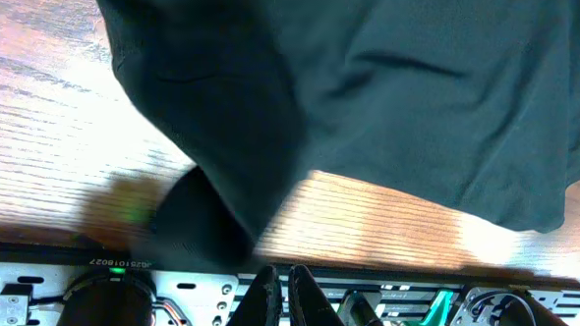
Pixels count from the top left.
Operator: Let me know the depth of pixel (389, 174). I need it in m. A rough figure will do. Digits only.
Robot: 0.32
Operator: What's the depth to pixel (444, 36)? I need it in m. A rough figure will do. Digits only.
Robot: 0.28
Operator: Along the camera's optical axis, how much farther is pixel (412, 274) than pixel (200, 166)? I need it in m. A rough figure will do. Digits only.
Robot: 0.14
